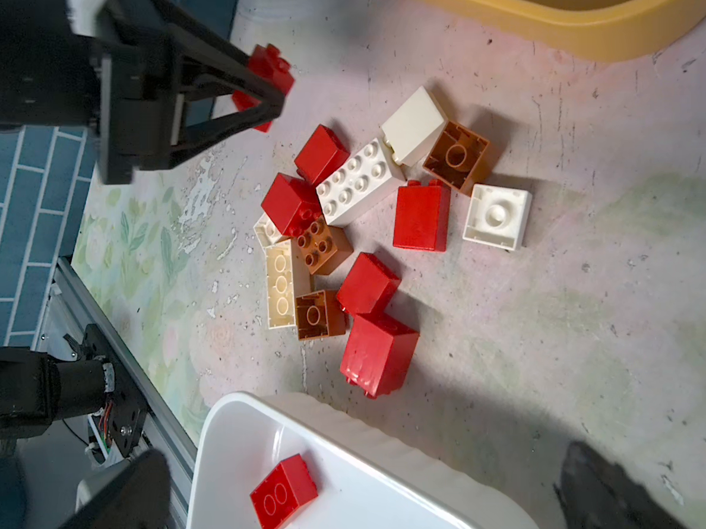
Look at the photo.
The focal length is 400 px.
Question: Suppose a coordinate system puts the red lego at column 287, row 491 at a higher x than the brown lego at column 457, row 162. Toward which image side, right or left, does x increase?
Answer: Left

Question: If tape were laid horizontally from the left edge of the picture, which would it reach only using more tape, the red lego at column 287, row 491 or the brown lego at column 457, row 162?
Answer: The brown lego

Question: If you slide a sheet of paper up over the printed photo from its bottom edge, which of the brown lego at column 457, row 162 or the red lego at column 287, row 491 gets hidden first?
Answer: The red lego

